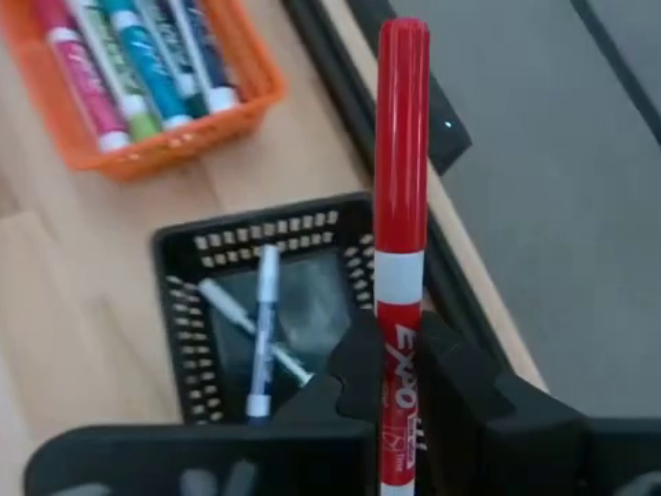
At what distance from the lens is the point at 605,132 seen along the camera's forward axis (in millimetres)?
1435

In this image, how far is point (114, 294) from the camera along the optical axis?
0.827 feet

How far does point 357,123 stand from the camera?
287 millimetres

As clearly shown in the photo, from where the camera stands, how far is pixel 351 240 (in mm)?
260

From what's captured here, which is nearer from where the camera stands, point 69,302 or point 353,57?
point 69,302

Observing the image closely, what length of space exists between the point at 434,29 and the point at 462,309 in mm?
1388

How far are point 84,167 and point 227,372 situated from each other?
0.126m

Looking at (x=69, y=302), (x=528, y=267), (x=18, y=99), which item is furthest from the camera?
(x=528, y=267)

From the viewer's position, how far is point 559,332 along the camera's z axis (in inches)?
48.13

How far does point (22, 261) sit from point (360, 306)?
187mm

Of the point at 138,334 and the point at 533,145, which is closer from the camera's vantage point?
the point at 138,334

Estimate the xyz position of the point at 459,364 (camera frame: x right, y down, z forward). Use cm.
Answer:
(2.2, 2.0, 7.5)

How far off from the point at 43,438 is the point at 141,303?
7.9cm

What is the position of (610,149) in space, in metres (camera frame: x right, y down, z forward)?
(0.929, -0.326, 1.422)

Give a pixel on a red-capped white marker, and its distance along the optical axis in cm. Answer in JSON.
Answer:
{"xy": [402, 164], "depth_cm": 8.9}

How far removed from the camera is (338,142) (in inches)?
11.72

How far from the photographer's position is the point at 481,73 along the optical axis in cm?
140.4

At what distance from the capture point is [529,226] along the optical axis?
1292 millimetres
